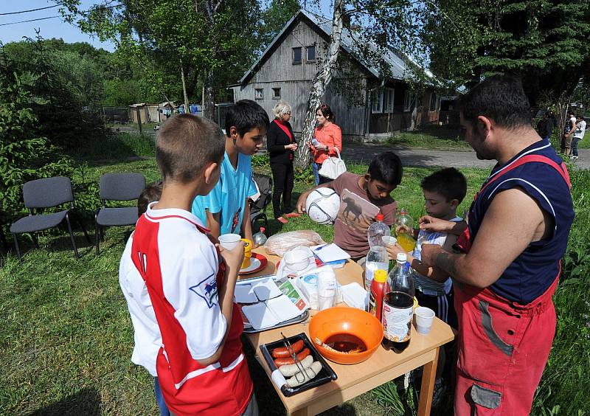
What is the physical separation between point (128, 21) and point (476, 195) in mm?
14962

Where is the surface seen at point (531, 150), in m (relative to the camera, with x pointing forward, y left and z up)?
(1.41, -1.01, 0.24)

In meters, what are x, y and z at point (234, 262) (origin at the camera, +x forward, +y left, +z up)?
(1.35, 0.25, -0.22)

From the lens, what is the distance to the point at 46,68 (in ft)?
35.1

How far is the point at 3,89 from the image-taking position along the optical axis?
5297 millimetres

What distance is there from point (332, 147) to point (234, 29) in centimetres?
1053

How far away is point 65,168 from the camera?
5980 millimetres

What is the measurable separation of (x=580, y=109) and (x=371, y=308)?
29.4 meters

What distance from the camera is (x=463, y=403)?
5.78 ft

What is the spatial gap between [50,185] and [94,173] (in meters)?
5.77

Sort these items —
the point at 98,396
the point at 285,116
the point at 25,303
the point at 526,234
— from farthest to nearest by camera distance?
1. the point at 285,116
2. the point at 25,303
3. the point at 98,396
4. the point at 526,234

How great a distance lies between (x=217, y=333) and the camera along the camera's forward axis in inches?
46.3

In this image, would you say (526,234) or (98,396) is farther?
(98,396)

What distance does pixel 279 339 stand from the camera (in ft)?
5.66

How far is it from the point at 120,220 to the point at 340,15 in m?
7.44

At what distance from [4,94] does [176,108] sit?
1245cm

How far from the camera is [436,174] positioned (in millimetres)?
2477

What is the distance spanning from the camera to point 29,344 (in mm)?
3227

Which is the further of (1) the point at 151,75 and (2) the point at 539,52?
(2) the point at 539,52

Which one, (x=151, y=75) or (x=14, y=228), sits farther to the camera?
(x=151, y=75)

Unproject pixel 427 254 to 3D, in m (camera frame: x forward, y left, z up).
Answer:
(1.82, -0.73, -0.26)

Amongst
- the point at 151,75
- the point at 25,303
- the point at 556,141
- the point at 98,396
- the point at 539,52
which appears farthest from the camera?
the point at 539,52

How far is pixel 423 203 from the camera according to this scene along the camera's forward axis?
19.8 feet
